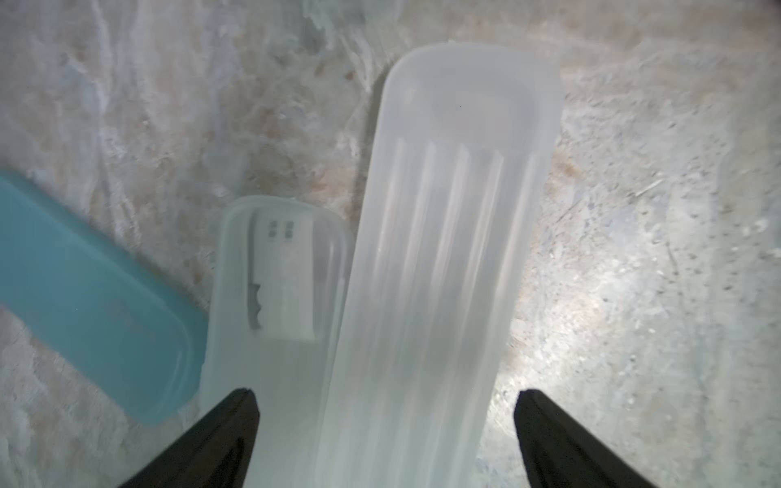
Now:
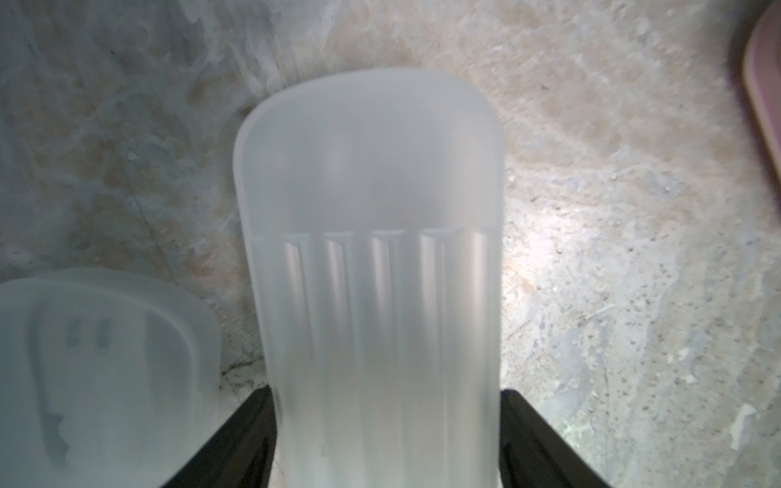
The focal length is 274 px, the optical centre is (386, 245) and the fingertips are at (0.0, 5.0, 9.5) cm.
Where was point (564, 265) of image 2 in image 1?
[604, 148]
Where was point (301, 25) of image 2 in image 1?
[382, 14]
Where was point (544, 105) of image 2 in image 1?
[564, 23]
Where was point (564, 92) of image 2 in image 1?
[581, 9]
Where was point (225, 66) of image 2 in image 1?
[337, 50]
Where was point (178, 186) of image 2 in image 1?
[307, 130]
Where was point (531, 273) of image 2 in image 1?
[573, 158]
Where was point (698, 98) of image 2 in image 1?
out of view
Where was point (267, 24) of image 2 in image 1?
[361, 19]
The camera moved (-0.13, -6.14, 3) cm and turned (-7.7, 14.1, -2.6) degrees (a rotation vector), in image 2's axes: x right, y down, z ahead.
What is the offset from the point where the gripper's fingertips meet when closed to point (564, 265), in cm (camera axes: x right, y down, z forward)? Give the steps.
Same point in image 1: (604, 148)
Lens distortion: small
With the camera's turn undone = (604, 148) rotated by (7.7, -14.1, 2.6) degrees = (522, 130)
Shift in y = 130 - 265 = -135 px
Pixels from centre = 130 - 245 = -115 px
Depth = (focal length × move down - pixels from centre × move ahead) / shift = (274 × (-6.14) - (-115) × 3) / (-135) = (-1682.36 - (-345)) / (-135) = -1337.36 / (-135) = 9.9 cm
Right of the camera = (x - centre x) × depth / focal length = (564 - 386) × 9.9 / 274 = 6.4 cm
Down from the camera = (y - centre y) × depth / focal length = (265 - 245) × 9.9 / 274 = 0.7 cm
Offset = (right, down, depth) - fingertips = (6.4, 0.7, 9.9) - (0.0, 5.0, 9.5) = (6.4, -4.3, 0.4) cm
Between the fingers? no
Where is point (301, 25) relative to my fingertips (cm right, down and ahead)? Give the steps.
Same point in image 1: (382, 14)
Lens distortion: small, but non-square pixels can throw off triangulation
Depth by eye ≈ 8.8 cm
Right of the camera ≈ -2.7 cm
Down from the camera ≈ -6.6 cm
Offset = (right, down, depth) - fingertips = (-2.7, -6.6, 8.8) - (0.0, 5.0, 9.5) = (-2.7, -11.6, -0.7) cm
Between the fingers? no
